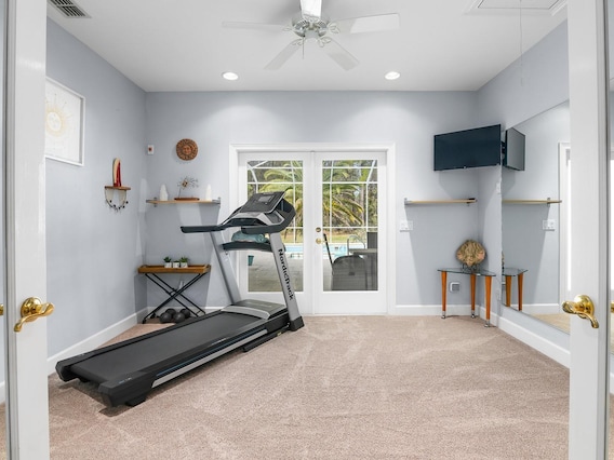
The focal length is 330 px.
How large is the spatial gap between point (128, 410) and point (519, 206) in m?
3.64

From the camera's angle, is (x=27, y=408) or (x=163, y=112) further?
(x=163, y=112)

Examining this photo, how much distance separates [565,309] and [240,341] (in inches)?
99.2

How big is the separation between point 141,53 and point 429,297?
4.11 m

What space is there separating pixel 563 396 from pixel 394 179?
2620mm

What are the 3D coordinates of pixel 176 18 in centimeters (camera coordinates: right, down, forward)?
(-103, -168, 263)

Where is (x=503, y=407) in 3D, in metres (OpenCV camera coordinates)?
(1.23, 1.11, 2.02)

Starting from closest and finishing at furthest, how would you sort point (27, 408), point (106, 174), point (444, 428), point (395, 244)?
point (27, 408)
point (444, 428)
point (106, 174)
point (395, 244)

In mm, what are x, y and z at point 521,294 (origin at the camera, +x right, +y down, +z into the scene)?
(2102, 629, 3153)

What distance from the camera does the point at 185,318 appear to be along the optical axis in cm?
383

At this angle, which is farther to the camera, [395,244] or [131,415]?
[395,244]

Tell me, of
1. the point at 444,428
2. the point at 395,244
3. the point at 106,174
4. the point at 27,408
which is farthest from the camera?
the point at 395,244

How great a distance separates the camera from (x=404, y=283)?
4.05 m

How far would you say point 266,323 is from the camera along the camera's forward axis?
10.7ft

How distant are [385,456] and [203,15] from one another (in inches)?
126

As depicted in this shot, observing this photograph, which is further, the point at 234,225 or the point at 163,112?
the point at 163,112

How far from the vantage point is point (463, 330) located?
347 centimetres

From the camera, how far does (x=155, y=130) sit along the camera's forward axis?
407 centimetres

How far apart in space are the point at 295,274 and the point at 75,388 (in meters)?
2.43

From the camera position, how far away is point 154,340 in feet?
9.38

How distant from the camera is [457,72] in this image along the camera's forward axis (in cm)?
352

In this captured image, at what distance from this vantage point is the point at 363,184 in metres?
4.16

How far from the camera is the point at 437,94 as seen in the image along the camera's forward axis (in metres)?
4.00
